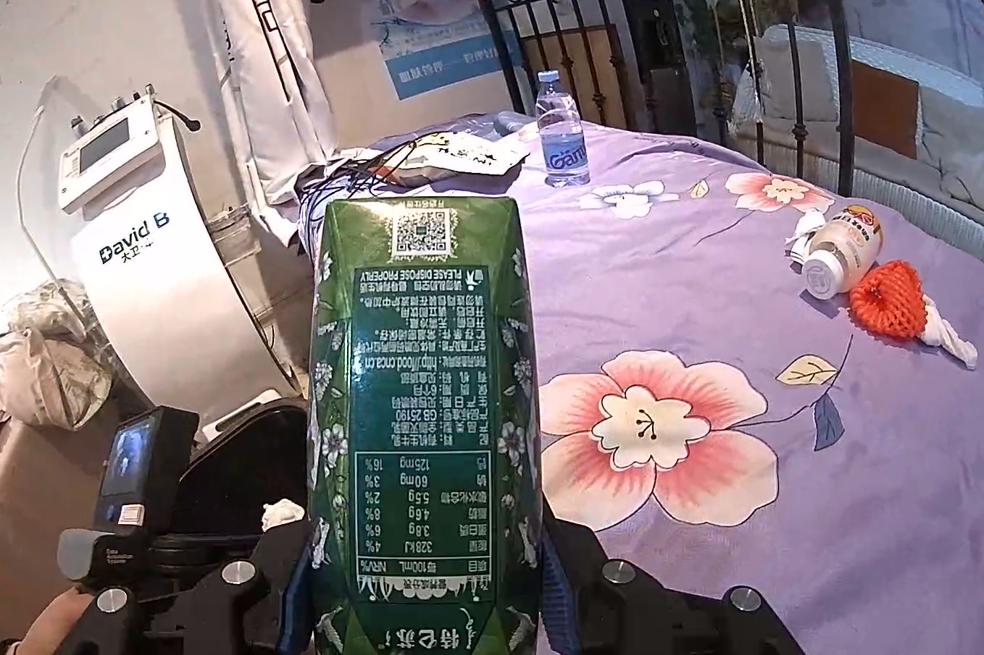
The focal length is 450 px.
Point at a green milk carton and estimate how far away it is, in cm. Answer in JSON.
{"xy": [422, 430], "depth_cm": 8.4}
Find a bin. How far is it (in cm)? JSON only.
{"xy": [246, 468], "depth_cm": 46.3}
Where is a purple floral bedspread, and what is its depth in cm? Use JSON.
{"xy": [683, 317], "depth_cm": 30.6}
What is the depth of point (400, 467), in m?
0.083
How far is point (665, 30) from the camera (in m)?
1.128
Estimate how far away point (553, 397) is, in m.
0.277
